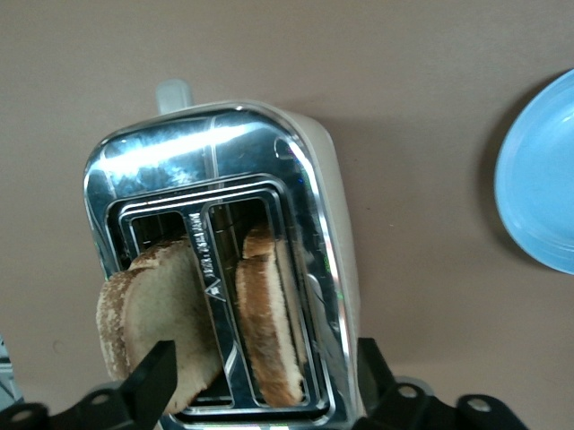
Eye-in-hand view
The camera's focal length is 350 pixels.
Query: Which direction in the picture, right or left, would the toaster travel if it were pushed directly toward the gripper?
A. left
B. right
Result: B. right
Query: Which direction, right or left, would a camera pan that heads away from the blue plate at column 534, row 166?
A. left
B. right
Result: A. left
